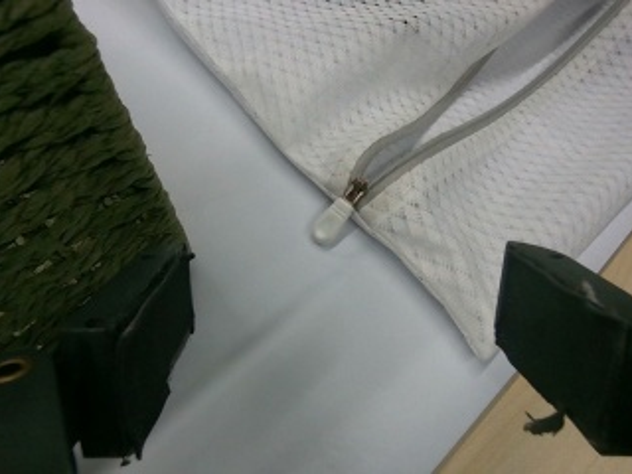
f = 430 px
> Could you check if the grey zipper at pixel (494, 115) is closer to the camera than 0.097 m? Format: JSON
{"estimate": false}
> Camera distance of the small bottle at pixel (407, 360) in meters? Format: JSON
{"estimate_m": null}
> Say the depth of pixel (184, 143). [meters] Format: JSON
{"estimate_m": 0.189}
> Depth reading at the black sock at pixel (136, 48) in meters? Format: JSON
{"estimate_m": null}
> Please tell me the depth of pixel (257, 253) as seen from the camera. [meters] Format: JSON
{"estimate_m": 0.168}
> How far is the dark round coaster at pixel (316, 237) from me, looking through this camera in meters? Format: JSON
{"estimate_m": null}
